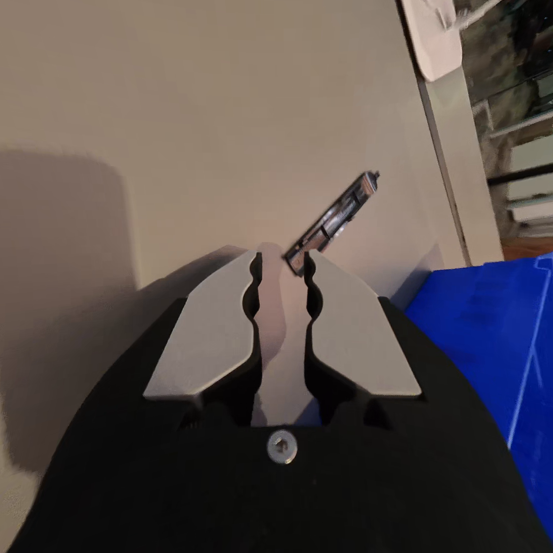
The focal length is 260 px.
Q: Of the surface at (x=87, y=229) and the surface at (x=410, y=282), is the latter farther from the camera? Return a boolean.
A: True
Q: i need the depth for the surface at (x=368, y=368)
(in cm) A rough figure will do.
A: 7 centimeters.
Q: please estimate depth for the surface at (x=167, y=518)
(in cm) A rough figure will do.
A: 4 centimeters.
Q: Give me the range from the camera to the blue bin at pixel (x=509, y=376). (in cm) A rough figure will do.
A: 15 centimeters.
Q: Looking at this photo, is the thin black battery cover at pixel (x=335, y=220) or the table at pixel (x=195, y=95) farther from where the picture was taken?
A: The thin black battery cover.
